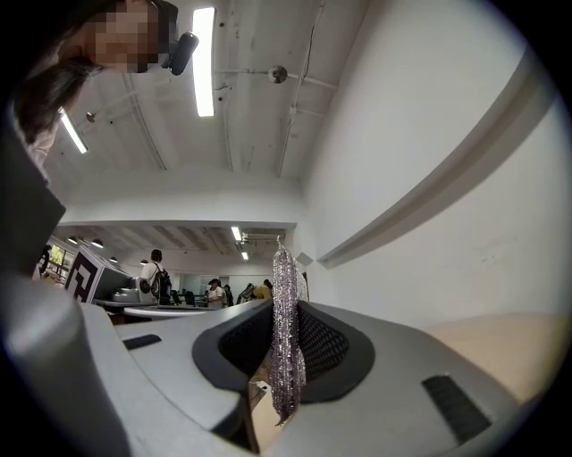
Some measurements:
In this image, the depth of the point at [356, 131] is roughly 0.981 m.
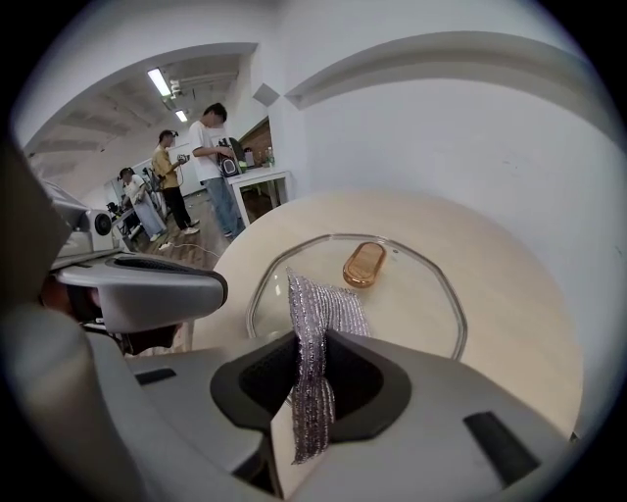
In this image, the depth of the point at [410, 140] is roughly 0.589 m.
